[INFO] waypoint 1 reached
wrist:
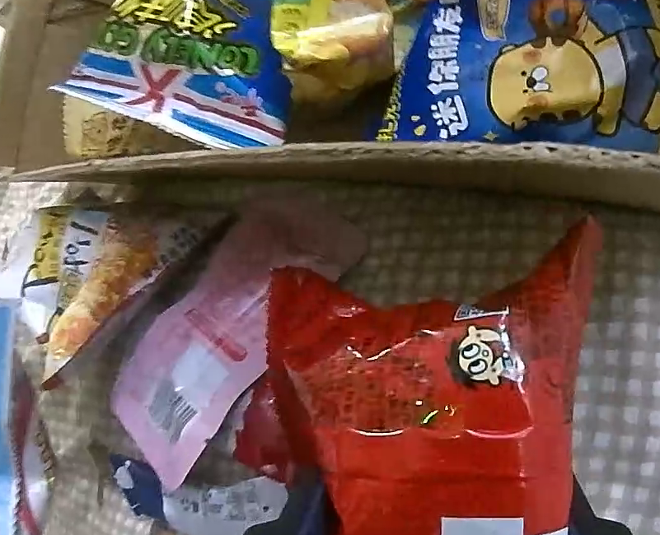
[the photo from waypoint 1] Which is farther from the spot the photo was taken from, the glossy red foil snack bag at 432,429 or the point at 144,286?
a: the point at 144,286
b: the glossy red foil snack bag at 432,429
a
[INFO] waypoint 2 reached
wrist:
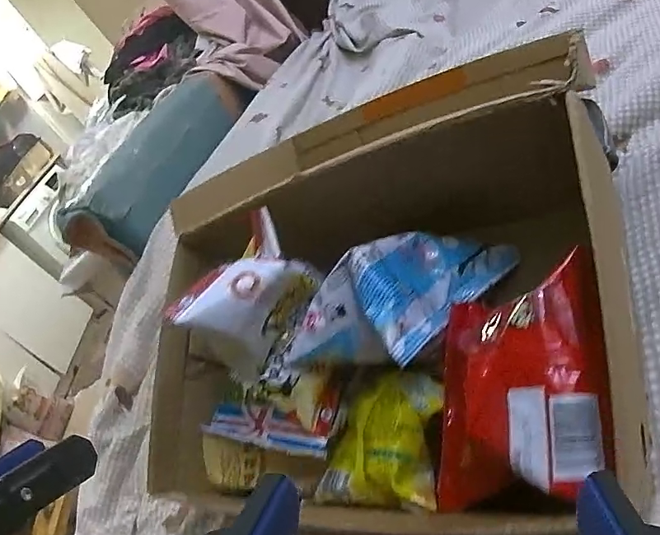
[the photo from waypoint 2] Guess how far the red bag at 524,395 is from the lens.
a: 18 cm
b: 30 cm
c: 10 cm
a
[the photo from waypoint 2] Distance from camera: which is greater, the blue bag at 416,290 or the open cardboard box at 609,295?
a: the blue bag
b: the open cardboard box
a
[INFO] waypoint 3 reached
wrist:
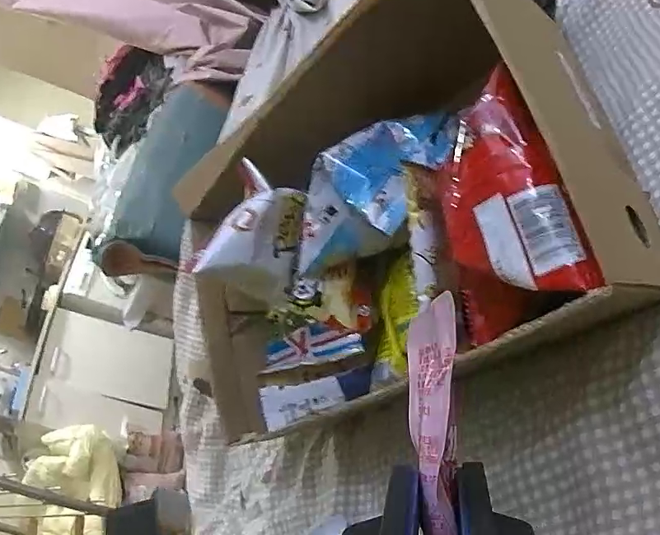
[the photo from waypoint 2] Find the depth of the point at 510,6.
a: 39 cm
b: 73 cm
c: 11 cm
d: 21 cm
b
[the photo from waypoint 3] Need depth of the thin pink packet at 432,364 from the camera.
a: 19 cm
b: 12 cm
b
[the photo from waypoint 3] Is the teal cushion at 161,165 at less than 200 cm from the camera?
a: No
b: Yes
b
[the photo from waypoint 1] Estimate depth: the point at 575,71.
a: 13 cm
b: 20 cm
a
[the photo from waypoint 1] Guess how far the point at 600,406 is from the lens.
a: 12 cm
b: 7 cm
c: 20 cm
a
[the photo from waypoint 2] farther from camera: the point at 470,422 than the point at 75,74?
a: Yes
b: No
b
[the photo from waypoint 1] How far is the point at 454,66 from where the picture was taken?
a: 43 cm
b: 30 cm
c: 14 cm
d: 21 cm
c
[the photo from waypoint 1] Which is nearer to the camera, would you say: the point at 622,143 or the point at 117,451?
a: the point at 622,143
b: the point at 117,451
a
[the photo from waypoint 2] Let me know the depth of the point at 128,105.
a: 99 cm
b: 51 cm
a
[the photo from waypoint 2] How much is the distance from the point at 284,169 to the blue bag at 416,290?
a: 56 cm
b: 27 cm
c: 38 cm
b
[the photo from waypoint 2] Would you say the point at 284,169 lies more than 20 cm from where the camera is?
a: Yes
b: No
a
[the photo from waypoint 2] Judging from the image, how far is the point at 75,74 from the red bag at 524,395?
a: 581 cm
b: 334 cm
b
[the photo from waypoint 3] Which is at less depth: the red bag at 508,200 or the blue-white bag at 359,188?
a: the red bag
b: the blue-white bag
a
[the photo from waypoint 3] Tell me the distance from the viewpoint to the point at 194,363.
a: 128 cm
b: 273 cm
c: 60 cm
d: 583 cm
c
